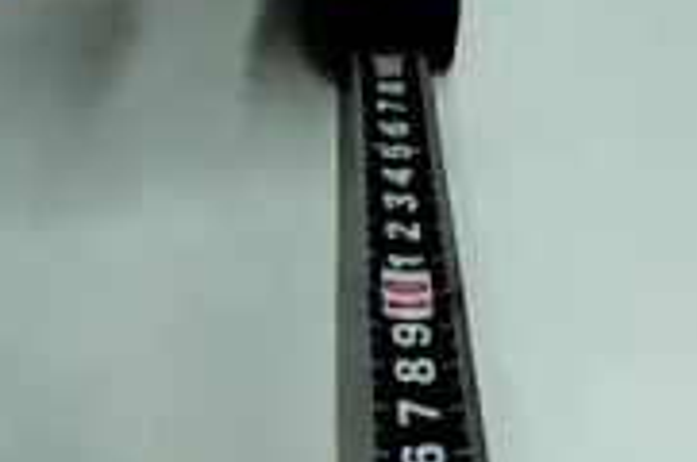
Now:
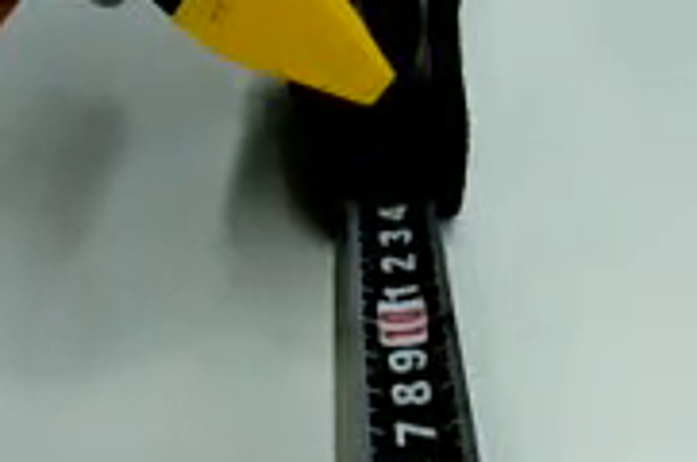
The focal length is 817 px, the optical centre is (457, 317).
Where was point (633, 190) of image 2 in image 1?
[617, 55]
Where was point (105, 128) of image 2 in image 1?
[134, 11]
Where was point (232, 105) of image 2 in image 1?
out of view
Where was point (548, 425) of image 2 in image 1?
[548, 233]
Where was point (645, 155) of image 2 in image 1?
[627, 28]
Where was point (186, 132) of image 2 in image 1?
[211, 11]
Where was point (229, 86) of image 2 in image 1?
out of view
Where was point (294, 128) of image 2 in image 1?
out of view
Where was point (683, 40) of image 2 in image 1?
out of view
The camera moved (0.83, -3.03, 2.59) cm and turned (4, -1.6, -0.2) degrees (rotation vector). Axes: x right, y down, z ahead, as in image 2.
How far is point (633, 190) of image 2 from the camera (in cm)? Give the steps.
Match in image 1: (617, 55)
Lens distortion: too large to triangulate
Depth ≈ 22.6 cm
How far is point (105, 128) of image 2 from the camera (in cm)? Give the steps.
Match in image 1: (134, 11)
Lens distortion: too large to triangulate
Depth ≈ 25.6 cm
